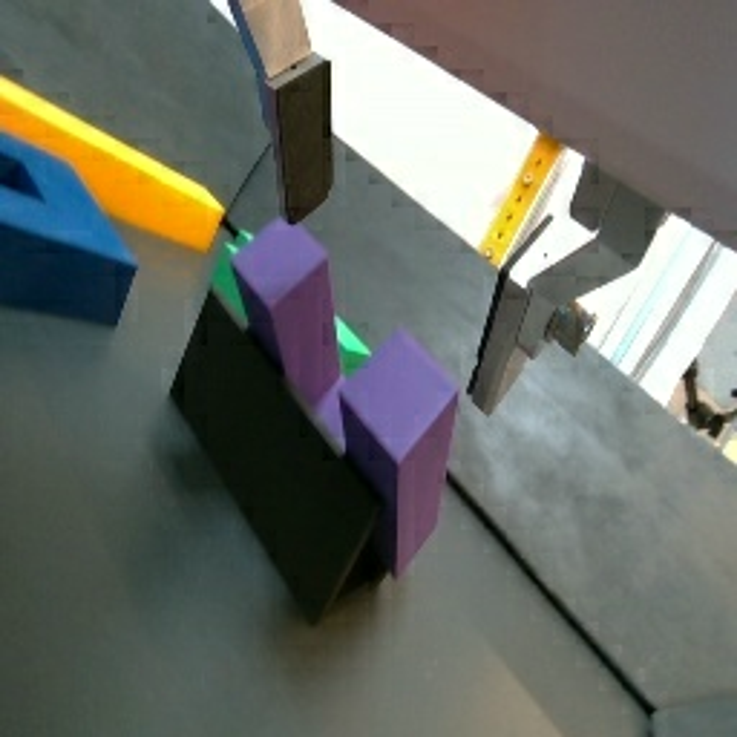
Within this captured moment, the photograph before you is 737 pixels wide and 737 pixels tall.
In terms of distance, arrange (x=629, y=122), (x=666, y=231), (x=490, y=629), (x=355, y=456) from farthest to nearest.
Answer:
(x=666, y=231)
(x=490, y=629)
(x=355, y=456)
(x=629, y=122)

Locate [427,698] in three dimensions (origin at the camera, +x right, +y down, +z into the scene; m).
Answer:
(0.029, 0.105, 0.191)

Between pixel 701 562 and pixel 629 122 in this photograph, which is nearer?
pixel 629 122

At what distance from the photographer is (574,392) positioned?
43.5cm

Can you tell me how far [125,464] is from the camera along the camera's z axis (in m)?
0.180

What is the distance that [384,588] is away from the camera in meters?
0.229

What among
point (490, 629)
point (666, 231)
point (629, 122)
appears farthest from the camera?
point (666, 231)

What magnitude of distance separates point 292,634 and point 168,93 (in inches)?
18.57

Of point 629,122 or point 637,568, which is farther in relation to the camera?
point 637,568

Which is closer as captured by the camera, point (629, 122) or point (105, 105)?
point (629, 122)

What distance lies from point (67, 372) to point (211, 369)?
6.1cm

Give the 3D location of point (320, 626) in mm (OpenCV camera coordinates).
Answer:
(-16, 78, 184)

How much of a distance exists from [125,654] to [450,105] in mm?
615

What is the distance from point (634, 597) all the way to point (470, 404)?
0.570 feet

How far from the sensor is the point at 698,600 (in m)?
0.346

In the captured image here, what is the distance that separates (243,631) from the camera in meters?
0.159

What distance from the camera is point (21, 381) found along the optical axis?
17.7 centimetres

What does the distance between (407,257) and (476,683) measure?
37.2 cm

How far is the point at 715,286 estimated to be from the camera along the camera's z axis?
1.567 ft

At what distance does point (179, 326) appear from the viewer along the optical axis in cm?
29.5

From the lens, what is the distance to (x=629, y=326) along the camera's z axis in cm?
50.4

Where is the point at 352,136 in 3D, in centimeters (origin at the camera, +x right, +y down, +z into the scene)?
(-1.1, -26.7, 68.0)

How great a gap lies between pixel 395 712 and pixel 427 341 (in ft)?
1.054
